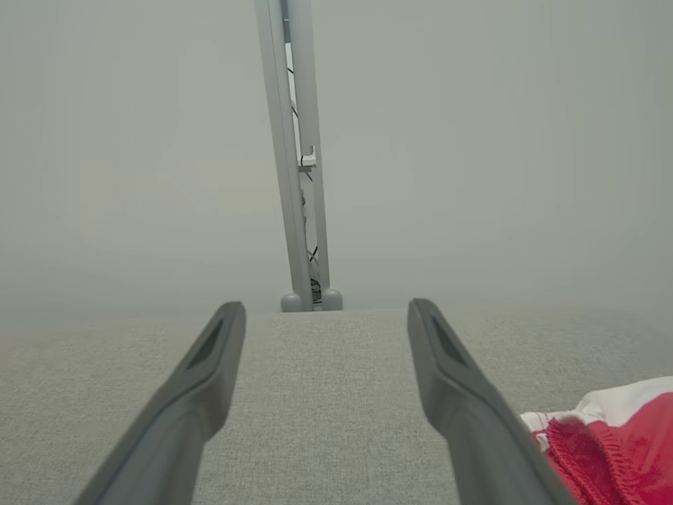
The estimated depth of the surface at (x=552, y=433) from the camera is 23.3 centimetres.
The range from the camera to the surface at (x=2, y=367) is 37.4 centimetres.
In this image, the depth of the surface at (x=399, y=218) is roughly 71.3 centimetres.
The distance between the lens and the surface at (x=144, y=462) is 5.8 centimetres.
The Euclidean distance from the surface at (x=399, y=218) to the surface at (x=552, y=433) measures 50.8 centimetres.
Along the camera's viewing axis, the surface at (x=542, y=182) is 68.4 centimetres out.
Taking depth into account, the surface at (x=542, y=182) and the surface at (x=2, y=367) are 77.1 centimetres apart.
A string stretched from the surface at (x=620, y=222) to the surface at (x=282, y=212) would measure 58.2 centimetres.
